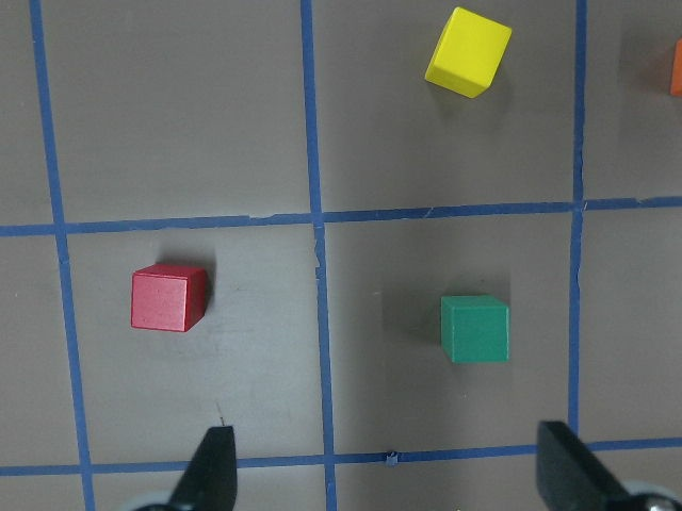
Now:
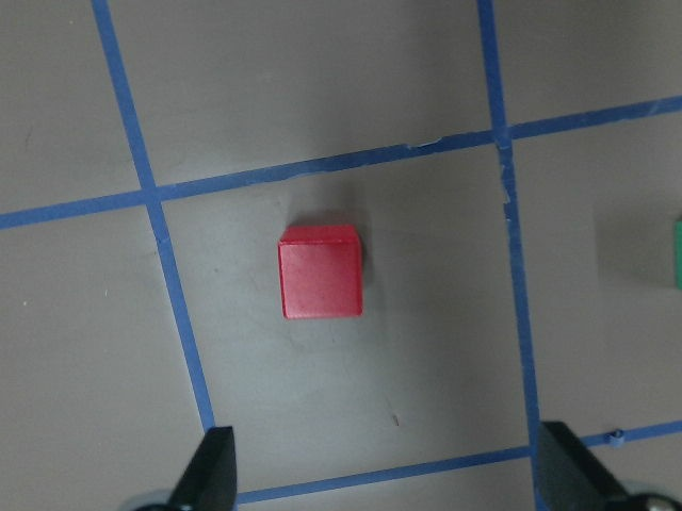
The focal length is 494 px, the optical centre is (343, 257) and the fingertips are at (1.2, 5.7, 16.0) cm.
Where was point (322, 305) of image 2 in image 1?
[159, 320]
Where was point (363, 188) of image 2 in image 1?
[214, 243]
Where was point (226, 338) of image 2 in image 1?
[100, 339]
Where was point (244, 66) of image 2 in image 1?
[139, 148]
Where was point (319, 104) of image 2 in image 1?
[188, 180]
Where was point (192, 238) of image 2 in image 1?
[85, 263]
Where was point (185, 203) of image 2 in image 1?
[84, 238]
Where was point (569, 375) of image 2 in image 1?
[358, 402]
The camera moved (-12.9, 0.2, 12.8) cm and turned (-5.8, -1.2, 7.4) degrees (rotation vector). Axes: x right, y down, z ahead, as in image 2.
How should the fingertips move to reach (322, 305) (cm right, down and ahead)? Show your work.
Match in image 1: (159, 320)
Lens distortion: small
With the camera's turn undone = (159, 320) rotated by (5.8, 1.2, -7.4) degrees = (179, 292)
Disparity in x = 179 − 322 = -143 px
Pixels from centre = 179 − 343 = -164 px
Depth = (focal length × move right − pixels from centre × move ahead) ÷ disparity = (494 × (-12.9) − (-164) × 12.8) ÷ (-143) = (-6372.6 − (-2099.2)) ÷ (-143) = -4273.4 ÷ (-143) = 29.9 cm
Right of the camera = (x − centre x) × depth ÷ focal length = (322 − 343) × 29.9 ÷ 494 = -1.3 cm
Down from the camera = (y − centre y) × depth ÷ focal length = (305 − 257) × 29.9 ÷ 494 = 2.9 cm
Offset = (right, down, depth) − fingertips = (-1.3, 2.9, 29.9) − (1.2, 5.7, 16.0) = (-2.5, -2.8, 13.9) cm
If I closed now, would that point be between the fingertips? no
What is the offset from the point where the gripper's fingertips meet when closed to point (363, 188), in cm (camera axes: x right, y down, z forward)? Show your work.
Match in image 1: (214, 243)
Lens distortion: small
With the camera's turn undone = (214, 243) rotated by (5.8, 1.2, -7.4) degrees = (220, 209)
Disparity in x = 220 − 363 = -143 px
Pixels from centre = 220 − 343 = -123 px
Depth = (focal length × move right − pixels from centre × move ahead) ÷ disparity = (494 × (-12.9) − (-123) × 12.8) ÷ (-143) = (-6372.6 − (-1574.4)) ÷ (-143) = -4798.2 ÷ (-143) = 33.6 cm
Right of the camera = (x − centre x) × depth ÷ focal length = (363 − 343) × 33.6 ÷ 494 = 1.4 cm
Down from the camera = (y − centre y) × depth ÷ focal length = (188 − 257) × 33.6 ÷ 494 = -4.7 cm
Offset = (right, down, depth) − fingertips = (1.4, -4.7, 33.6) − (1.2, 5.7, 16.0) = (0.2, -10.4, 17.6) cm
If I closed now, would that point be between the fingertips? no
